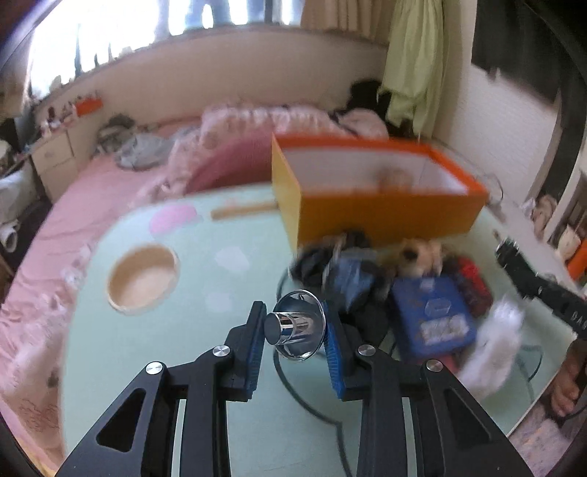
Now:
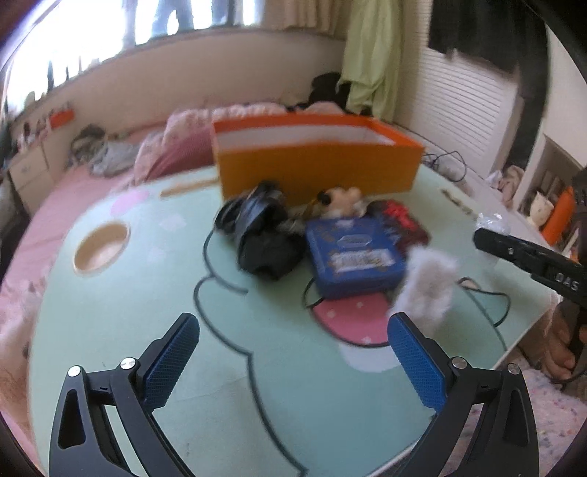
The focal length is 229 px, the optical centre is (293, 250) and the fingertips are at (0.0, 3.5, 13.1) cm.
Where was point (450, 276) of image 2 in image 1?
[515, 349]
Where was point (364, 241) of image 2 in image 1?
[445, 307]
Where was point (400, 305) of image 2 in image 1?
[472, 376]
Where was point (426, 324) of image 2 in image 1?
[486, 392]
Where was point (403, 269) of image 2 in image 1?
[474, 336]
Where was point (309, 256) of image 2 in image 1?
[398, 323]
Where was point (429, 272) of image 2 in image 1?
[500, 346]
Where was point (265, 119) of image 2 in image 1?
[329, 140]
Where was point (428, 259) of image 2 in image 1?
[501, 334]
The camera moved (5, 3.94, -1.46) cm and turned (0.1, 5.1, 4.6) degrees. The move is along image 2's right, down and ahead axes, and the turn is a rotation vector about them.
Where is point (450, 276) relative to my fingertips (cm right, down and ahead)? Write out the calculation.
Same point in image 1: (515, 349)
Lens distortion: too large to triangulate
Estimated depth ≈ 11.3 cm
Right of the camera ≈ 9.5 cm
Down from the camera ≈ 1.5 cm
From the fingertips = (right, down, depth) - fingertips = (9.5, 1.5, 11.3) - (0.0, 3.5, 13.1) = (9.5, -2.0, -1.8) cm
Would closing now pinch that exact spot? no
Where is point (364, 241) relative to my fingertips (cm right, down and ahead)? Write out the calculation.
Same point in image 1: (445, 307)
Lens distortion: too large to triangulate
Estimated depth ≈ 15.9 cm
Right of the camera ≈ 5.2 cm
Down from the camera ≈ -0.6 cm
From the fingertips = (right, down, depth) - fingertips = (5.2, -0.6, 15.9) - (0.0, 3.5, 13.1) = (5.2, -4.1, 2.8) cm
Would closing now pinch that exact spot? no
